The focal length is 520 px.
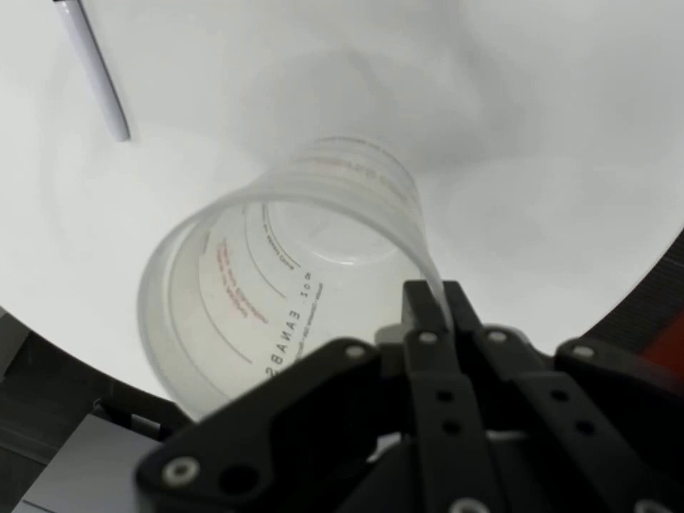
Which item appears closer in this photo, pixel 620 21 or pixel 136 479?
pixel 136 479

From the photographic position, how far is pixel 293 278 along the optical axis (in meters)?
0.249

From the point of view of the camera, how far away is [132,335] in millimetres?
465

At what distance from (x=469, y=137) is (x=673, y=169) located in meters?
0.115

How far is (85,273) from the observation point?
0.435 metres

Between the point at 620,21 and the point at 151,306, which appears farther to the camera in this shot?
the point at 620,21

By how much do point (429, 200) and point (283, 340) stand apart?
15.9 centimetres

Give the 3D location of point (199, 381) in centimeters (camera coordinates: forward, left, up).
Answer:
(17.9, 4.9, -4.3)

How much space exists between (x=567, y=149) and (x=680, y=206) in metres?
0.076

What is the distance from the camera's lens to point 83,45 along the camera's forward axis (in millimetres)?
317

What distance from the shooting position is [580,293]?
0.353 metres

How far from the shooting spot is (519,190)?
1.050ft

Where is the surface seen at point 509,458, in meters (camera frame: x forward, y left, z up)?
(0.091, -0.029, -0.035)

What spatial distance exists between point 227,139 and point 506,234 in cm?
18.9

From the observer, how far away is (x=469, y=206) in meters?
0.331

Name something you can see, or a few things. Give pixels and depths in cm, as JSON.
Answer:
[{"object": "cup", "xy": [291, 277], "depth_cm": 24.7}]

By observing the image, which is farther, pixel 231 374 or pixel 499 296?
pixel 499 296

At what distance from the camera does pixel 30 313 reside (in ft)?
1.572
